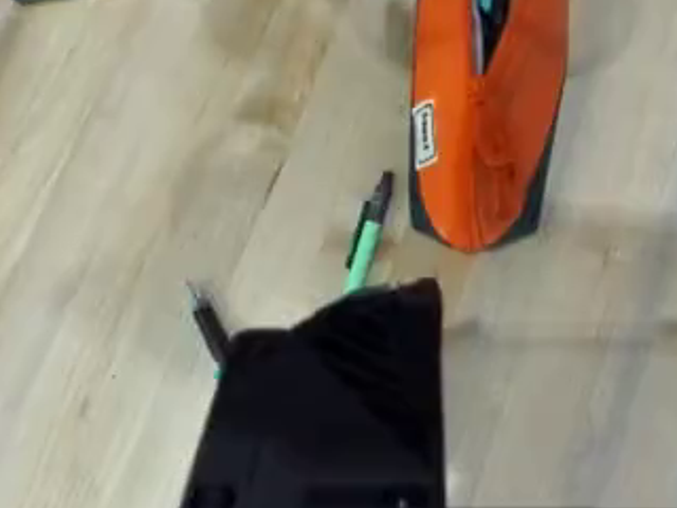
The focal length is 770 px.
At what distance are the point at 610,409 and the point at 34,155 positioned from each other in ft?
1.312

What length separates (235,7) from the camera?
53.1cm

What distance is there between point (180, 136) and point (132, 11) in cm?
10.1

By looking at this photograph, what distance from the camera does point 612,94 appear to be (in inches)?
18.11

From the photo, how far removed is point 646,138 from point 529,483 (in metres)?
0.216

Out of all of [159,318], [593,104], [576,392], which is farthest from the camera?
[159,318]

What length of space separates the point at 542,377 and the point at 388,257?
11.7 centimetres

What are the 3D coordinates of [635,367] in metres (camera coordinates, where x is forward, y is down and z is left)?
(0.422, 0.065, -0.169)

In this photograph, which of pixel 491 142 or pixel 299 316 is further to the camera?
pixel 299 316

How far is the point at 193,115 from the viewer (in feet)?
1.705

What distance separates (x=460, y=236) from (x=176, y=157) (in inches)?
7.91

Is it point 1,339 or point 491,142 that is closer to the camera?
point 491,142

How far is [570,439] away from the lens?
0.422 m

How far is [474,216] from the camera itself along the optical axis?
1.332ft

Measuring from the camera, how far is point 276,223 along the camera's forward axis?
19.29 inches

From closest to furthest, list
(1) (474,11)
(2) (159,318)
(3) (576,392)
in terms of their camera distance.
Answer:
(1) (474,11)
(3) (576,392)
(2) (159,318)

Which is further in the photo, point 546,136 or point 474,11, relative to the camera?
point 546,136

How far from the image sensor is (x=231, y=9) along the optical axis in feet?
1.743

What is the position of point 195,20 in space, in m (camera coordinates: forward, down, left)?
(0.536, -0.158, 0.094)

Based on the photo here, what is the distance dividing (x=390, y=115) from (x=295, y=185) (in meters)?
0.075

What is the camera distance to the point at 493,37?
0.416m

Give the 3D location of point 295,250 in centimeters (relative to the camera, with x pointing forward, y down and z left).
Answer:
(48.3, -0.2, 2.5)

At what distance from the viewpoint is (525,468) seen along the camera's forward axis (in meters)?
0.424
